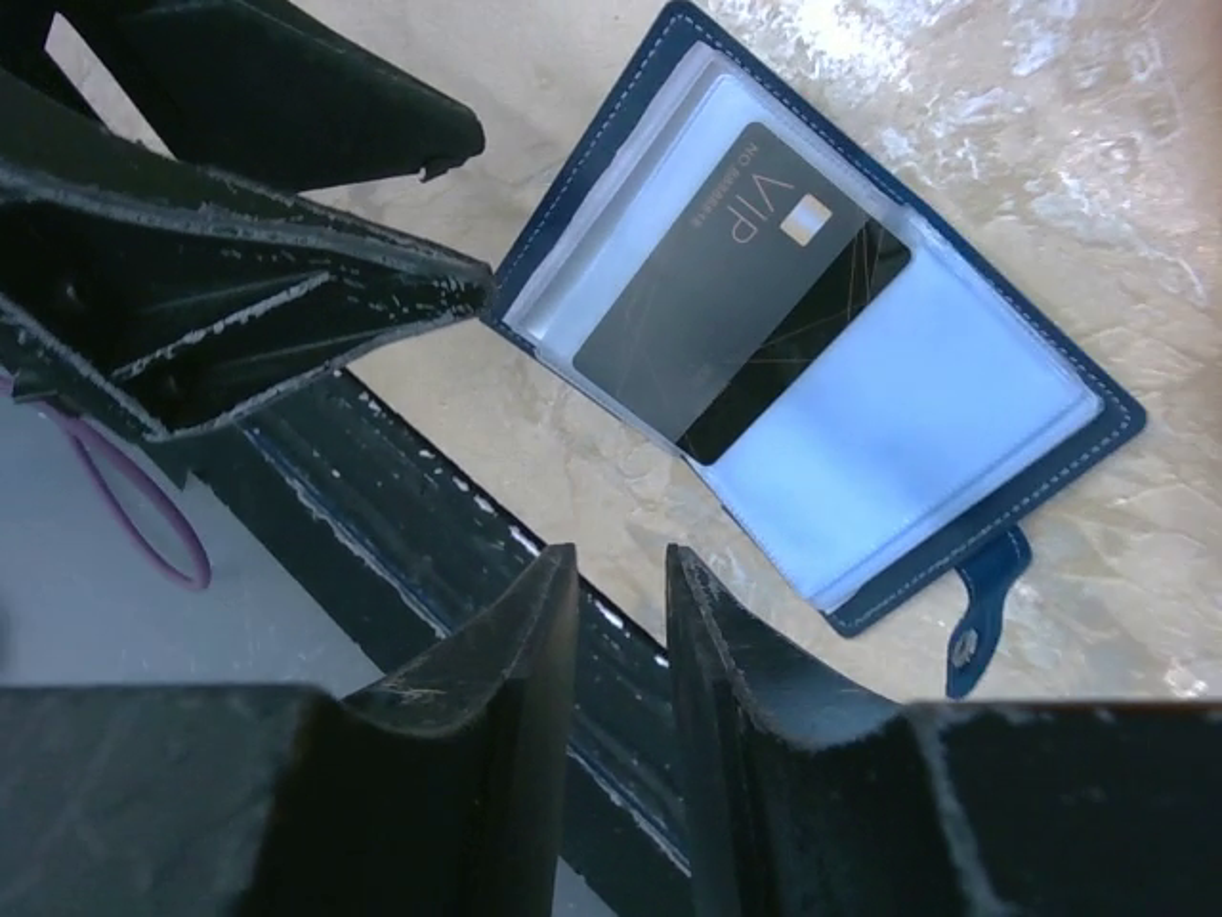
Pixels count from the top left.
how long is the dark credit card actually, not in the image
84 millimetres

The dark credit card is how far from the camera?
198 millimetres

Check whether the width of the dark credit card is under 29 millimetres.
no

